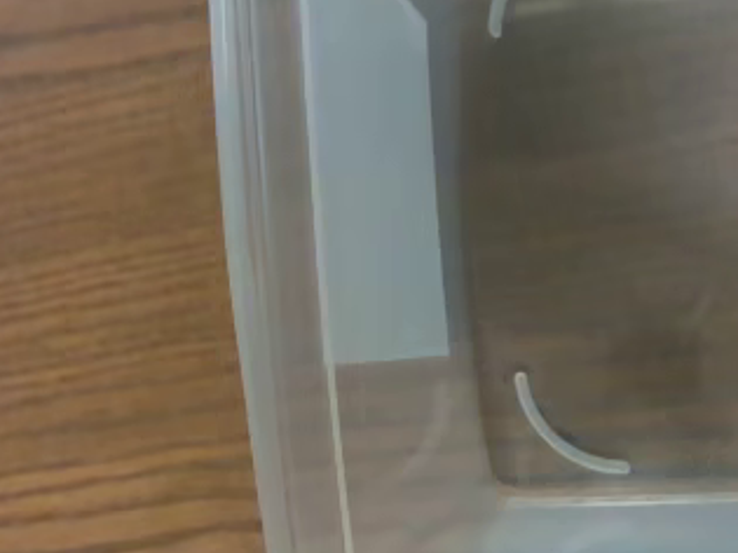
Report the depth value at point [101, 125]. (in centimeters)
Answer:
I'd say 24.9 centimeters.
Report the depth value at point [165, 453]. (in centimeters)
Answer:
I'd say 23.4 centimeters.
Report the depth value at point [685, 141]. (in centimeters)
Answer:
I'd say 19.0 centimeters.
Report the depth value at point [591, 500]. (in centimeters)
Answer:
I'd say 19.0 centimeters.
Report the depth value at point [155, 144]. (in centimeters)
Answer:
I'd say 24.3 centimeters.
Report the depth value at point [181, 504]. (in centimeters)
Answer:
I'd say 23.1 centimeters.
